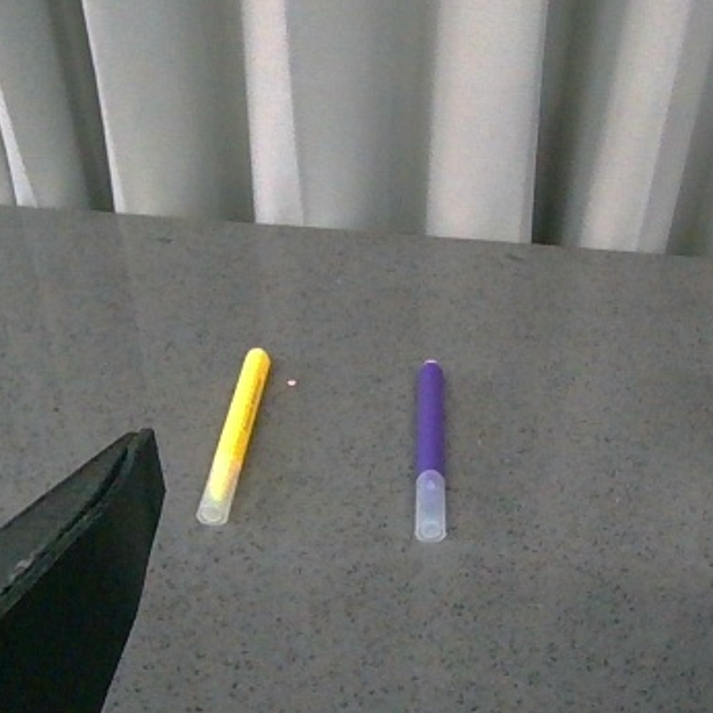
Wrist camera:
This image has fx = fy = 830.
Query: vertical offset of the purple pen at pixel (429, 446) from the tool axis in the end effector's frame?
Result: You'd move 9.1 inches down.
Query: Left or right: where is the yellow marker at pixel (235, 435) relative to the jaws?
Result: Left.
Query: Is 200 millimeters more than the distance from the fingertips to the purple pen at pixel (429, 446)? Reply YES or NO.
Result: NO
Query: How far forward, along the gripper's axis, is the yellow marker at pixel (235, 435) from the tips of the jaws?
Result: That'd be 10.8 inches.
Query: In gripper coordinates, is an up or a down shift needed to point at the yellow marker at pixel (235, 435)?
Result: Shift down.
